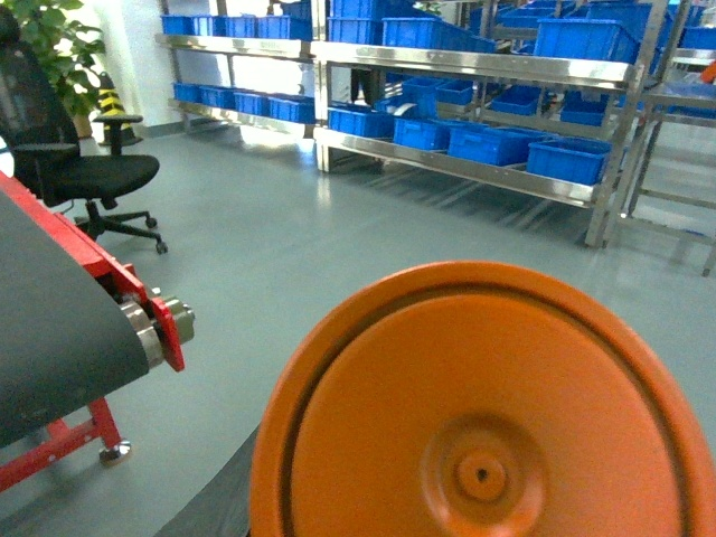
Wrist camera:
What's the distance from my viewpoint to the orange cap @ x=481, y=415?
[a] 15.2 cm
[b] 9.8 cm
[b]

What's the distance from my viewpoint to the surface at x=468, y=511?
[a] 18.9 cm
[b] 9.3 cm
[b]

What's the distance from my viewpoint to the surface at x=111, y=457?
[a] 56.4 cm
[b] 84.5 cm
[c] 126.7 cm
[c]

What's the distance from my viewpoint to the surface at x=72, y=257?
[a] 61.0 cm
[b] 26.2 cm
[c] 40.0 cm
[a]

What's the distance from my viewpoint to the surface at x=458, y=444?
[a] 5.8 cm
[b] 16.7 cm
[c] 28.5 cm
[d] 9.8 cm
[d]

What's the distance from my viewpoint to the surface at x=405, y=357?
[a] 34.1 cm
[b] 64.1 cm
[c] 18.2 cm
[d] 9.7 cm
[d]

